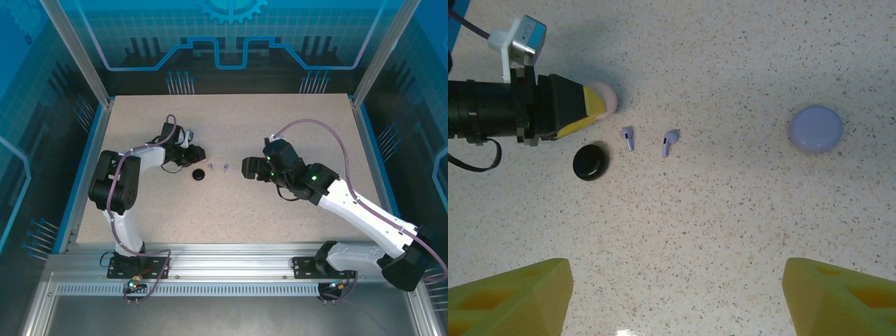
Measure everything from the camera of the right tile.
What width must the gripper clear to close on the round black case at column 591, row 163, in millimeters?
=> ~49 mm
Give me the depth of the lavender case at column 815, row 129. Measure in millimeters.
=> ~268 mm
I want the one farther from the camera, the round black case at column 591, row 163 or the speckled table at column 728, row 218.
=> the round black case
